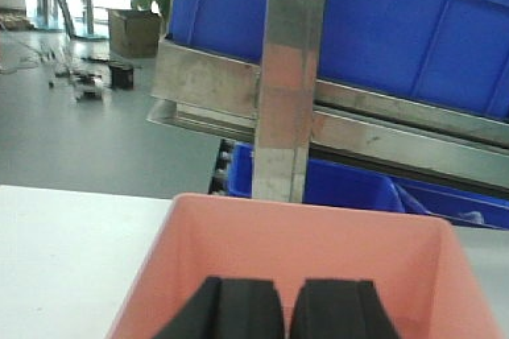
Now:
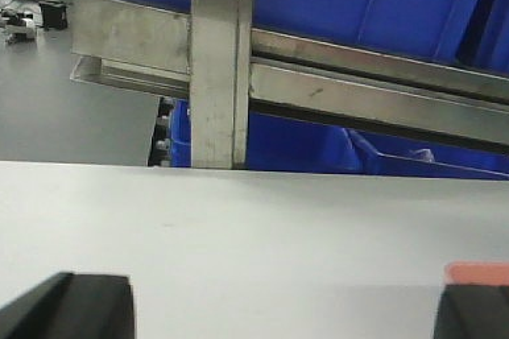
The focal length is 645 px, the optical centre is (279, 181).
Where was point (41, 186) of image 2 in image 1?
[116, 214]
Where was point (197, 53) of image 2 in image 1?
[263, 100]
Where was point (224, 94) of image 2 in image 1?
[287, 138]
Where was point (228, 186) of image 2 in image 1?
hidden
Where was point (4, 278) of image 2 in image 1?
[83, 289]
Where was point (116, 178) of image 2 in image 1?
hidden
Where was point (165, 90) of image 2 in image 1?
[231, 134]
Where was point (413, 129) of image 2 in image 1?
[465, 181]
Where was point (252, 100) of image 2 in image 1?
[312, 146]
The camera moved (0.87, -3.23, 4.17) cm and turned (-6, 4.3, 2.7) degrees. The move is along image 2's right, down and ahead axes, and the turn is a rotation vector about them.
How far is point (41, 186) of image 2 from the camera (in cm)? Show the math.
In image 1: (116, 214)
Lens distortion: small
With the camera's turn undone = (116, 214) rotated by (6, -4.3, -2.7) degrees = (64, 155)
Parallax in y = 155 - 186 = -31 px
Pixels from centre = 155 - 181 = -26 px
Depth = (focal length * move down - pixels from centre * move ahead) / parallax = (645 * (-3.23) - (-26) * 4.17) / (-31) = (-2083.35 - (-108.42)) / (-31) = -1974.93 / (-31) = 63.7 cm
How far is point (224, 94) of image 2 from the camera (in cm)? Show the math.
In image 1: (287, 138)
Lens distortion: small
With the camera's turn undone = (287, 138) rotated by (6, -4.3, -2.7) degrees = (235, 70)
Parallax in y = 70 - 94 = -24 px
Pixels from centre = 70 - 181 = -111 px
Depth = (focal length * move down - pixels from centre * move ahead) / parallax = (645 * (-3.23) - (-111) * 4.17) / (-24) = (-2083.35 - (-462.87)) / (-24) = -1620.48 / (-24) = 67.5 cm
